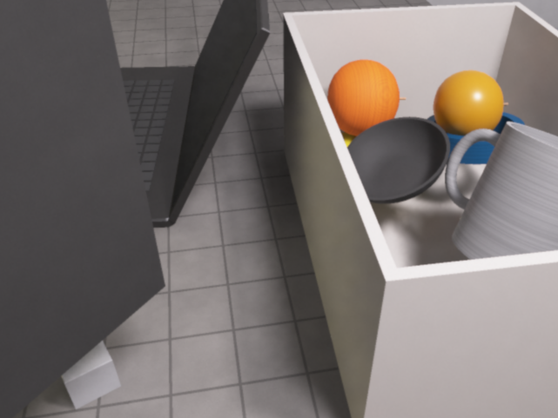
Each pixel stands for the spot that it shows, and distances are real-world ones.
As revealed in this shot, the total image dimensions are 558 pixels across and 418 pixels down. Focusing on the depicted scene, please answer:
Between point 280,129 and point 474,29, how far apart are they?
260 mm

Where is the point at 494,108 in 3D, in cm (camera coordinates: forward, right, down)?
(48.9, 19.5, -9.1)

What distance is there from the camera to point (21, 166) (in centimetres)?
22.8

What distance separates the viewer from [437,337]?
0.31m

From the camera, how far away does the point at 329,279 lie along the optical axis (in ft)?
1.44

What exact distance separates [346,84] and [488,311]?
0.957 ft

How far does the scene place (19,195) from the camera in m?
0.23

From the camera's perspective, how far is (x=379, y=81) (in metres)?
0.52

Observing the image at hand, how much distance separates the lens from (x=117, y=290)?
306 millimetres

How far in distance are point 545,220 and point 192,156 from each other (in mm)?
323

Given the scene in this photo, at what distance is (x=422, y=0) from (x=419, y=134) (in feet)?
2.28

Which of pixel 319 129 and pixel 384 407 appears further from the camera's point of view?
pixel 319 129

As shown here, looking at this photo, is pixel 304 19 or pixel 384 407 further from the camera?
pixel 304 19

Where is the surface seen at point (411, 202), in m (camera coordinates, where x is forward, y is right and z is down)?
(0.589, 0.143, -0.007)

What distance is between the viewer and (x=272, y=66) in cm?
86.0

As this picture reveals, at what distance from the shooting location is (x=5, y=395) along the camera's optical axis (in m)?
0.27
